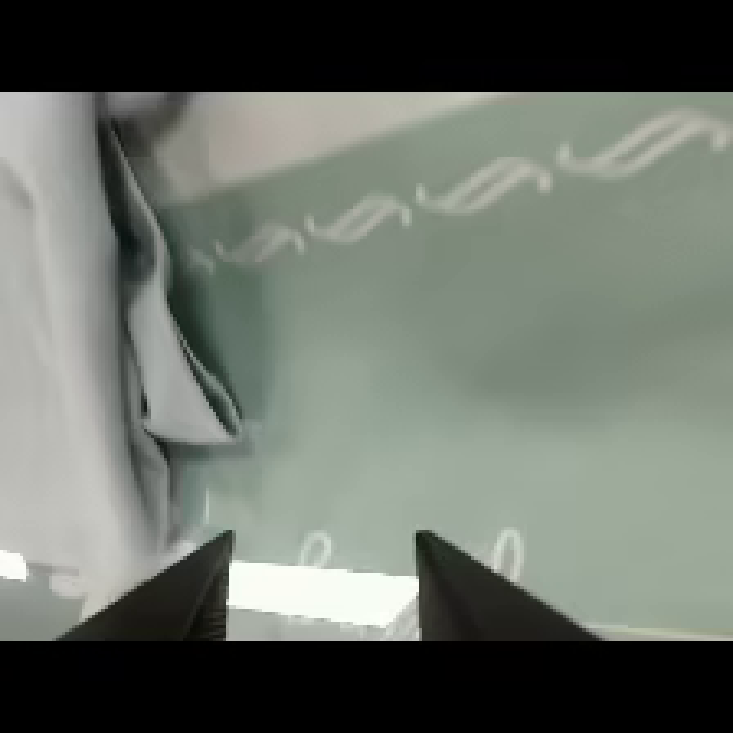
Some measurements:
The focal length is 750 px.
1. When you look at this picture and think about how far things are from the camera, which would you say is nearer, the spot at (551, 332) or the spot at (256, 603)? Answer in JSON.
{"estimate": "spot at (551, 332)"}
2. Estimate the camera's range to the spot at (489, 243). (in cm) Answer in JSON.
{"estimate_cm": 18.1}
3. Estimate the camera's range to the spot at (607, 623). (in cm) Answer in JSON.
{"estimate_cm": 19.8}
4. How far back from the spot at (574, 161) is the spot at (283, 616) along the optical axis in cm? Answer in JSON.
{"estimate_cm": 11.5}
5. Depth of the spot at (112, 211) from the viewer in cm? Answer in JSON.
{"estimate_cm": 24.4}
